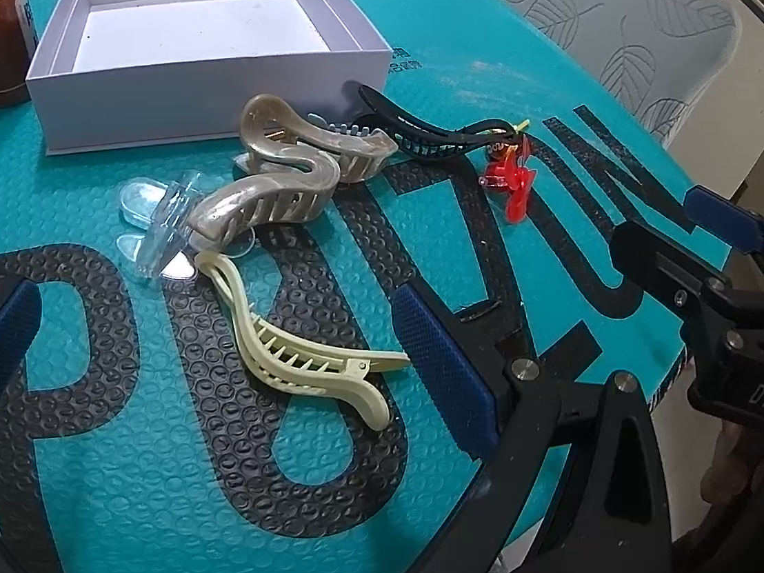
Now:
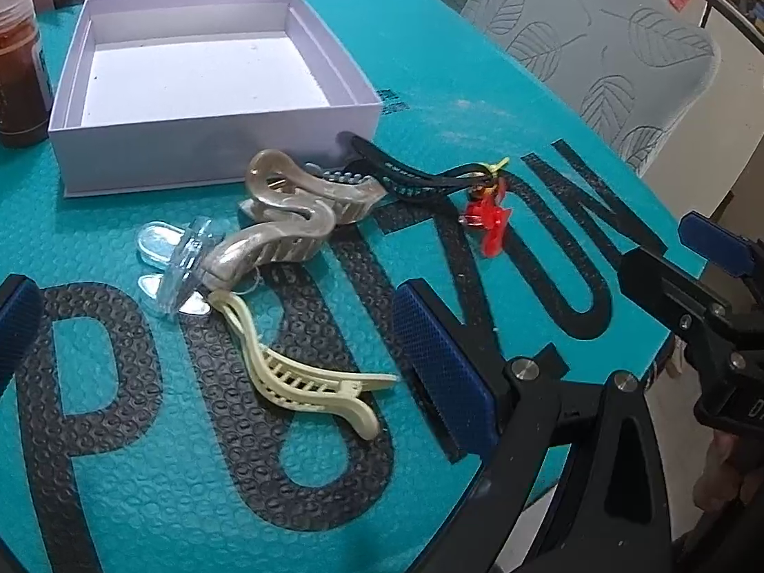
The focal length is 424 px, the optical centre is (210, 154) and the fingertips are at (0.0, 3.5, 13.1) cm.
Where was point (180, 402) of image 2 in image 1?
[158, 380]
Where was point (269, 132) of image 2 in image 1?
[266, 82]
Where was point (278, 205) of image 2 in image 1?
[276, 155]
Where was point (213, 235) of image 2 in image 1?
[203, 192]
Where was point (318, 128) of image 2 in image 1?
[321, 76]
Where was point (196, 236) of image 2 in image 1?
[183, 191]
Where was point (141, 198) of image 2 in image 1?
[128, 155]
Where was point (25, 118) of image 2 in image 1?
[9, 76]
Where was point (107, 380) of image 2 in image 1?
[78, 354]
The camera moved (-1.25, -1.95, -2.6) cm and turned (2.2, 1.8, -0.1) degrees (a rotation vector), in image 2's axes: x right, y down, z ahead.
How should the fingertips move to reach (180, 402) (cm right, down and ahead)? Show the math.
Same point in image 1: (158, 380)
Lens distortion: noticeable, but triangulation still works here
Corrected for the turn = (158, 380) rotated by (-2.2, -1.8, 0.1) degrees = (143, 402)
Parallax in x = 143 - 180 = -37 px
Pixels from centre = 143 - 210 = -67 px
Depth = (focal length * move right - pixels from centre * move ahead) / parallax = (424 * (-1.25) - (-67) * (-2.6)) / (-37) = (-530 - 174.2) / (-37) = -704.2 / (-37) = 19.0 cm
Right of the camera: about -1.6 cm
Down from the camera: about 12.7 cm
From the fingertips = (right, down, depth) - fingertips = (-1.6, 12.7, 19.0) - (0.0, 3.5, 13.1) = (-1.6, 9.2, 5.9) cm
Is that point where the fingertips would close? no
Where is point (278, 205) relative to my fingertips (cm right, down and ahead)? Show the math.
Same point in image 1: (276, 155)
Lens distortion: small
Corrected for the turn = (276, 155) rotated by (-2.2, -1.8, 0.1) degrees = (262, 171)
Parallax in y = 171 - 205 = -34 px
Pixels from centre = 171 - 154 = 17 px
Depth = (focal length * move down - pixels from centre * move ahead) / parallax = (424 * (-1.95) - 17 * (-2.6)) / (-34) = (-826.8 - (-44.2)) / (-34) = -782.6 / (-34) = 23.0 cm
Right of the camera = (x - centre x) * depth / focal length = (278 - 210) * 23.0 / 424 = 3.7 cm
Down from the camera = (y - centre y) * depth / focal length = (205 - 154) * 23.0 / 424 = 2.8 cm
From the fingertips = (right, down, depth) - fingertips = (3.7, 2.8, 23.0) - (0.0, 3.5, 13.1) = (3.7, -0.7, 9.9) cm
Is that point where the fingertips would close? no
